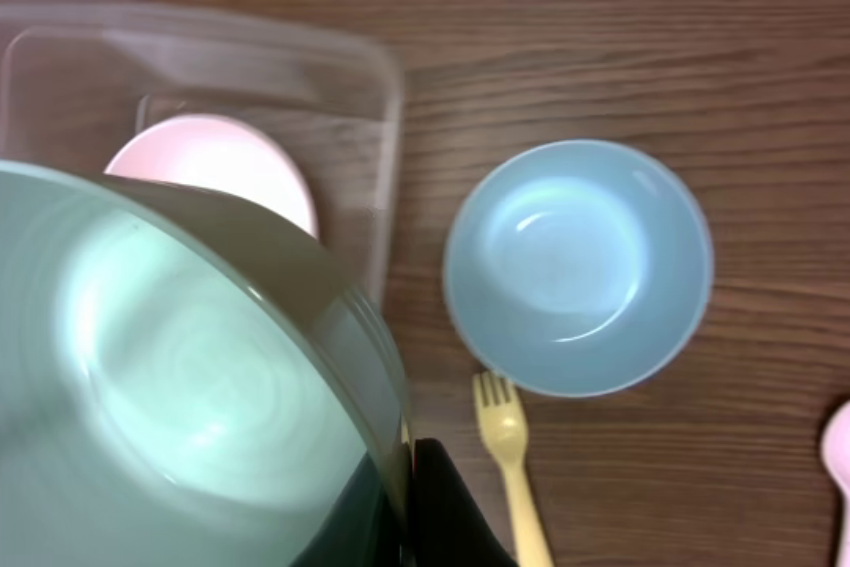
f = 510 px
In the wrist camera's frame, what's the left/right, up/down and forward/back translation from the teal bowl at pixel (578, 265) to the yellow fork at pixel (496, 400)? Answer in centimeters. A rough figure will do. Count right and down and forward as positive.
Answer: [-4, 8, 1]
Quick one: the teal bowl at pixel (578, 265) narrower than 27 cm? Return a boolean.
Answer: True
